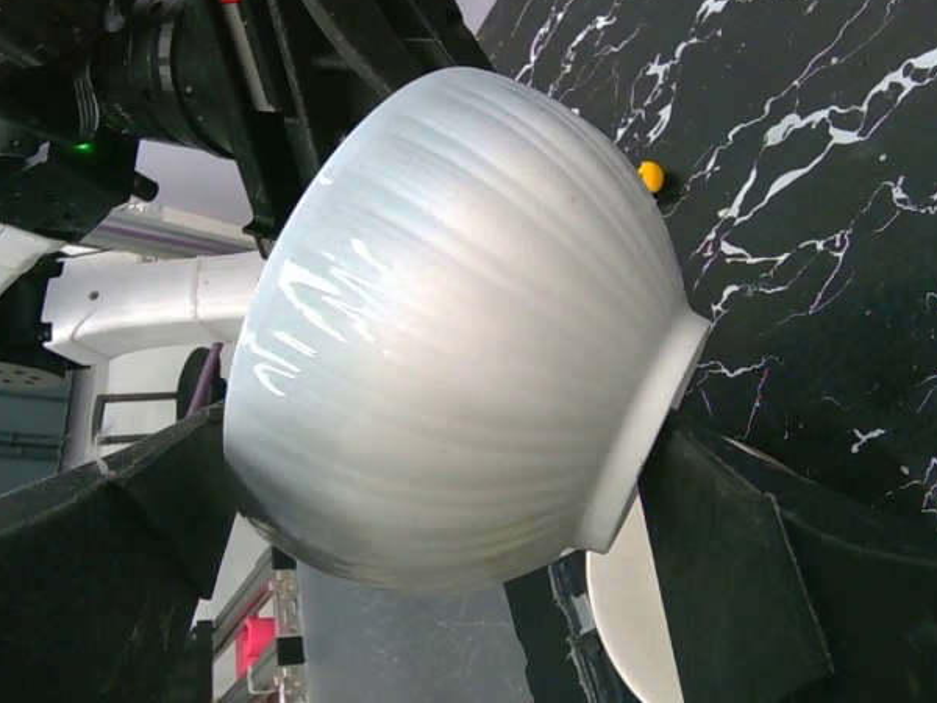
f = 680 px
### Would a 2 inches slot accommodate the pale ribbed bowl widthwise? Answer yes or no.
no

